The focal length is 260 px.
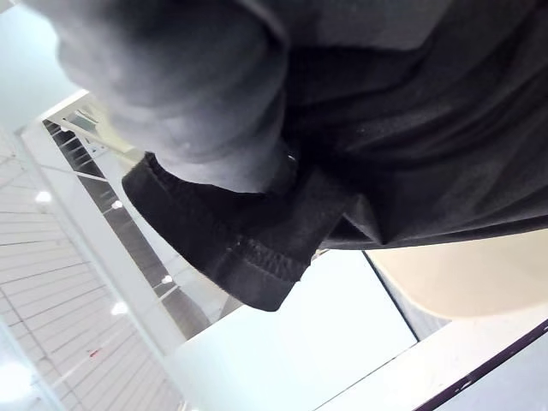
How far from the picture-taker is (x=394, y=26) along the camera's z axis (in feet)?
0.204

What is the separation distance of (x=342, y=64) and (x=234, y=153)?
3.7 cm

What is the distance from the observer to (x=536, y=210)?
114 millimetres

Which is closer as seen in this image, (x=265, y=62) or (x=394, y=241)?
(x=265, y=62)

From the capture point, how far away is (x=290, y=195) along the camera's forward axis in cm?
9.6

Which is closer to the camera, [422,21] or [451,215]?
[422,21]

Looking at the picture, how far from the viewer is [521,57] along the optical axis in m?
0.071

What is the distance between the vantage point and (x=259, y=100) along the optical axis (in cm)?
6.4

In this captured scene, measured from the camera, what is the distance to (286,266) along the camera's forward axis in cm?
9.0

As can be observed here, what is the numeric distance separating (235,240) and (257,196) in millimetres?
18

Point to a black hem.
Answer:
[258, 266]

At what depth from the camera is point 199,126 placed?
0.060 m

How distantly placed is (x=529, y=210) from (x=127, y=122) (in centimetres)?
16.1

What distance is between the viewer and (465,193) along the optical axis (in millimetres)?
100

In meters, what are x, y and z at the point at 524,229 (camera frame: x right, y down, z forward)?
(0.123, 0.007, 0.122)

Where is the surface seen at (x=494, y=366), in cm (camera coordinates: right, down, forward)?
(29.5, 19.5, 32.9)

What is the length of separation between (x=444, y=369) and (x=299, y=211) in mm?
383

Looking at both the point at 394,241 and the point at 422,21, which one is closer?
the point at 422,21
